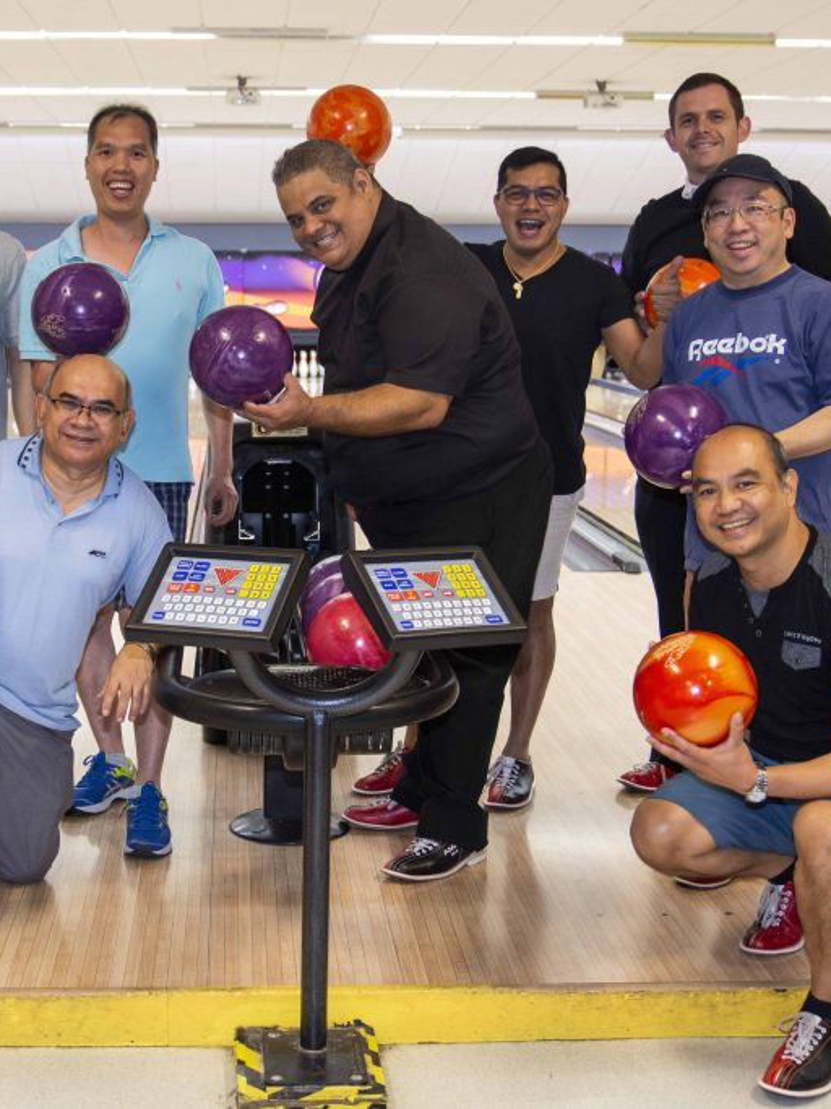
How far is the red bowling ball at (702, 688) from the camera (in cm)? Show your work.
Edge pixels: (632, 688), (757, 688)
True span ≈ 16.9 cm
Apparent span = 757 - 632 = 125 px
Focal length ≈ 1420 px
Depth = focal length × true span / apparent span = 1420 × 16.9 / 125 = 192.0 cm
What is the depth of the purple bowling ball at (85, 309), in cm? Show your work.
Edge pixels: (30, 309), (129, 309)
True span ≈ 17.5 cm
Apparent span = 129 - 30 = 99 px
Depth = focal length × true span / apparent span = 1420 × 17.5 / 99 = 251.0 cm
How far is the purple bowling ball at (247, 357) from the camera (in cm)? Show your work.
Edge pixels: (188, 357), (293, 357)
True span ≈ 16.7 cm
Apparent span = 293 - 188 = 105 px
Depth = focal length × true span / apparent span = 1420 × 16.7 / 105 = 225.8 cm
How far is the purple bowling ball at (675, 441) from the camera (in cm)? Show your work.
Edge pixels: (699, 388), (640, 478)
True span ≈ 17.6 cm
Apparent span = √((699 - 640)² + (478 - 388)²) = 108 px
Depth = focal length × true span / apparent span = 1420 × 17.6 / 108 = 231.4 cm
